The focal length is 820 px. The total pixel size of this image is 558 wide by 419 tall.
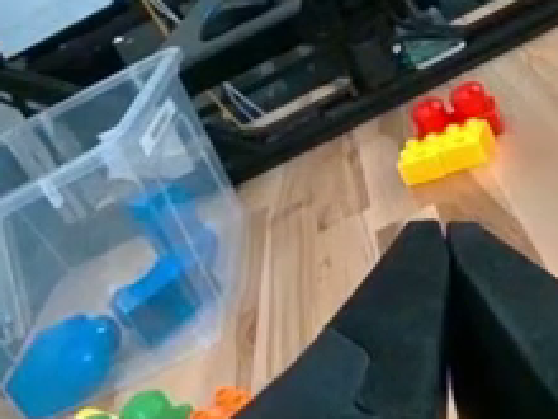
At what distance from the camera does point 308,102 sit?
2.795ft

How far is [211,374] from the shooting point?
0.507 meters

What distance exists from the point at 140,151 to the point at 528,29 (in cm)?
41.1

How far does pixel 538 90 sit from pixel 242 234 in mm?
257

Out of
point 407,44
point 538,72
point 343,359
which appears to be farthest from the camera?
point 407,44

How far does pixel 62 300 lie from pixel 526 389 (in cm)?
51.0

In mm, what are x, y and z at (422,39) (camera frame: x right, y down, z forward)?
(144, -169, 800)

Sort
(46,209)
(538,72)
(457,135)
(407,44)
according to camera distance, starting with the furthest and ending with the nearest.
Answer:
(407,44), (538,72), (457,135), (46,209)

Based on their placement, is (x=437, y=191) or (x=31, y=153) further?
(x=31, y=153)

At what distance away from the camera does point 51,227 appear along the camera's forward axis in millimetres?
528

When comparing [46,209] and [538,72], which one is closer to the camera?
[46,209]

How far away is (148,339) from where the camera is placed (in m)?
0.551

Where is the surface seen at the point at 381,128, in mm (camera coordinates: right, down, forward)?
(92, -72, 719)

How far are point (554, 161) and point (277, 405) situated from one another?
48.5cm

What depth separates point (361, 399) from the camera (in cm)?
6.3

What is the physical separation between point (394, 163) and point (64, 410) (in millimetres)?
288

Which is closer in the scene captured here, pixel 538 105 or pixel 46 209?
pixel 46 209

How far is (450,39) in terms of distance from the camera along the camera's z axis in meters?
0.785

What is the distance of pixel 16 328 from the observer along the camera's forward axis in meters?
0.536

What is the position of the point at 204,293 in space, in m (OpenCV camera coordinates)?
(-0.046, 0.052, 0.546)

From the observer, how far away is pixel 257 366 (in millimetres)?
490

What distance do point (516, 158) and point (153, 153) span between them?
9.37 inches

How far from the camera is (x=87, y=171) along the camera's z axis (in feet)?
1.629
